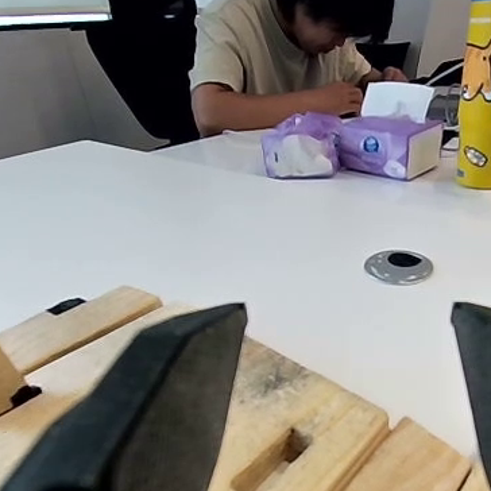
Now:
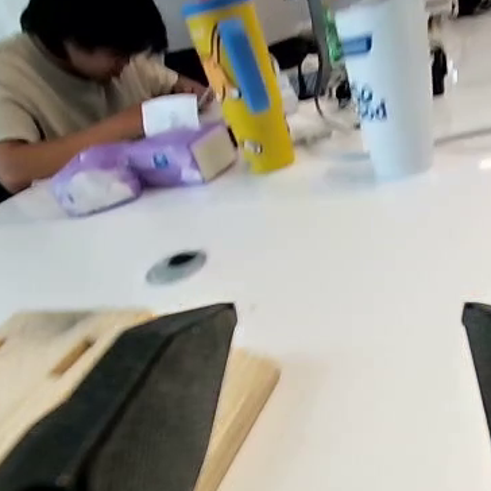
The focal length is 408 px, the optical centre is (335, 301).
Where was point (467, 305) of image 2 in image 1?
on the gripper
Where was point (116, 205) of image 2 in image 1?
[312, 178]
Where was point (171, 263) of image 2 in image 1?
[392, 261]
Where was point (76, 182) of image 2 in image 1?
[286, 143]
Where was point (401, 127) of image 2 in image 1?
out of view
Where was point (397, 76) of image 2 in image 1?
out of view
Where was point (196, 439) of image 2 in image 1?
on the gripper
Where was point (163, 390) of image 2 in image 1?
on the gripper
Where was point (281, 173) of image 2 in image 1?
out of view
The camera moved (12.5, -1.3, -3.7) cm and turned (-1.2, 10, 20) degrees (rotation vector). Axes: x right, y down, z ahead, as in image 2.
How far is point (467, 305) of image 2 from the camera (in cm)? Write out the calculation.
In image 1: it moves with the camera, so can't triangulate
Depth by eye ≈ 10.0 cm
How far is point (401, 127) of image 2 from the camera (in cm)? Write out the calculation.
In image 1: out of view, so can't triangulate
Depth by eye ≈ 41.4 cm
